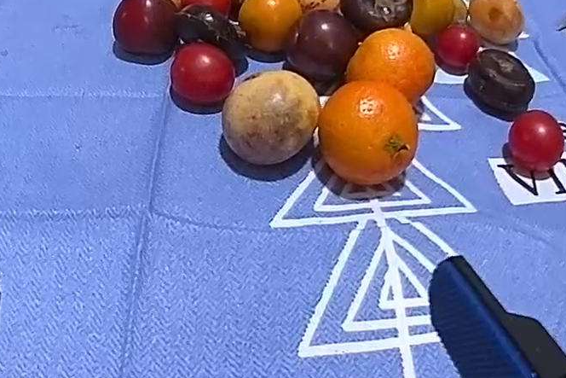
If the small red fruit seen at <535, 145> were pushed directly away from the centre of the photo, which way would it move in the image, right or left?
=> Right.
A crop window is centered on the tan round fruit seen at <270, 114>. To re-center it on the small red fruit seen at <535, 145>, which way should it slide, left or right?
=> Right.
